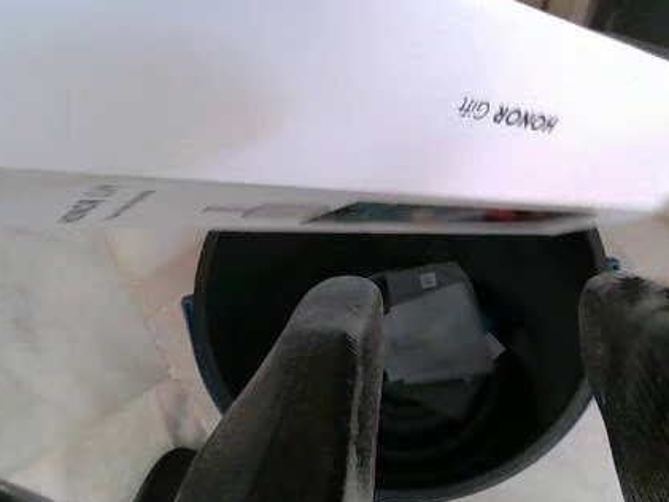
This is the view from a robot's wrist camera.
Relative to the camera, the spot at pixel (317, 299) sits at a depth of 91 mm.
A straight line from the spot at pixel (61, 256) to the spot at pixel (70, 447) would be 233 mm long.
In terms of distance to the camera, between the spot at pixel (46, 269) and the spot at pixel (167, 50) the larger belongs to the spot at pixel (46, 269).
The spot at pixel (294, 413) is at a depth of 62 mm.
